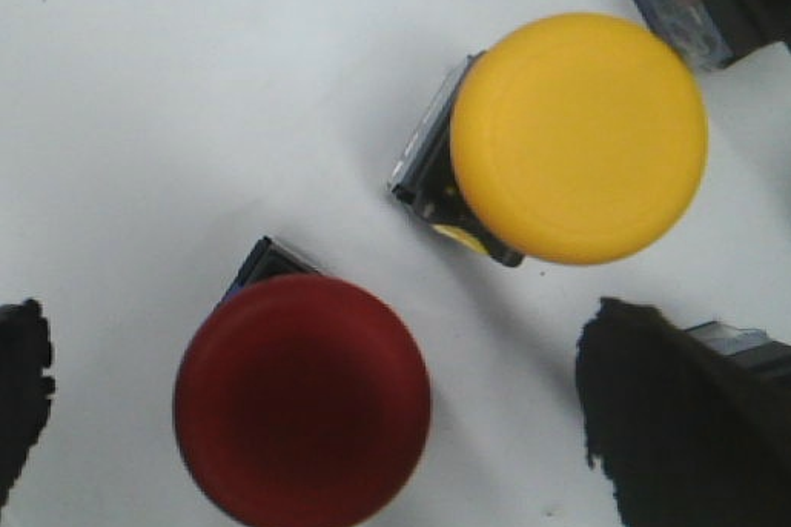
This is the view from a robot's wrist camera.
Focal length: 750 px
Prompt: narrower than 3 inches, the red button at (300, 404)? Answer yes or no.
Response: Yes.

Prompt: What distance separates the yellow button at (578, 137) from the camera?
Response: 4.4 inches.

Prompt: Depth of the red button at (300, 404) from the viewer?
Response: 4.3 inches.

